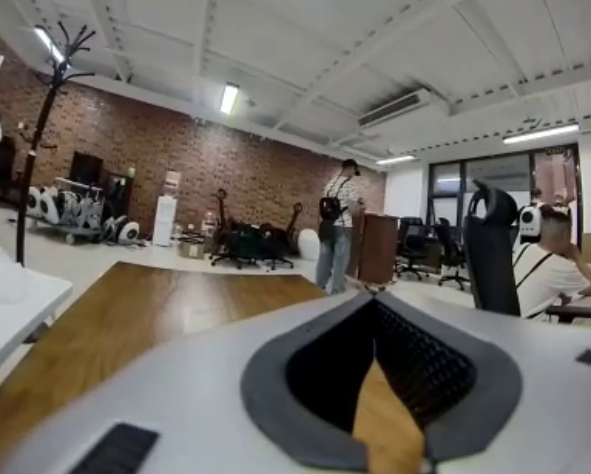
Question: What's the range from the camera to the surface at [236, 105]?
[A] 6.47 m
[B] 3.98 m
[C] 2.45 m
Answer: B

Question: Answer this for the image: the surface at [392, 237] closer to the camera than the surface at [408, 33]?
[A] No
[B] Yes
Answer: A

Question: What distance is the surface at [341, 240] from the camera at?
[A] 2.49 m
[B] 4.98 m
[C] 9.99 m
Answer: A

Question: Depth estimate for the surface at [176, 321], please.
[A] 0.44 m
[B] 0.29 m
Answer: A

